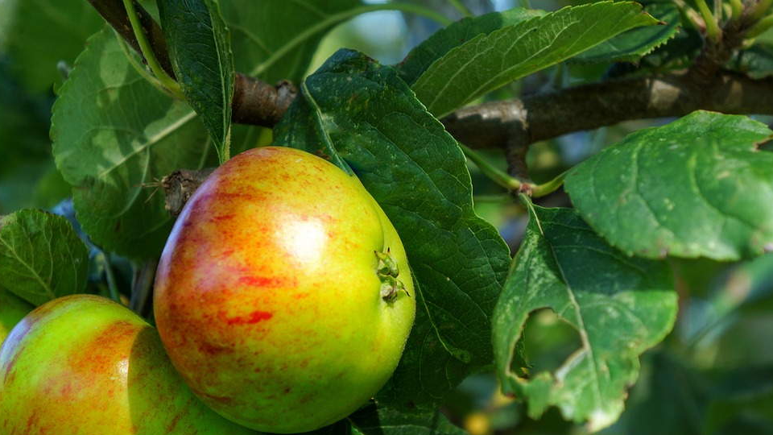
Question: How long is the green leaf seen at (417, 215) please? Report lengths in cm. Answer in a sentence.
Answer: That's around 8.6 cm.

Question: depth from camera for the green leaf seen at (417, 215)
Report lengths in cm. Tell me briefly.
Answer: Roughly 28.8 cm from the viewpoint.

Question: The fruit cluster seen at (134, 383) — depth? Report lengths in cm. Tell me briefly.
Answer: Looks like 27.7 cm.

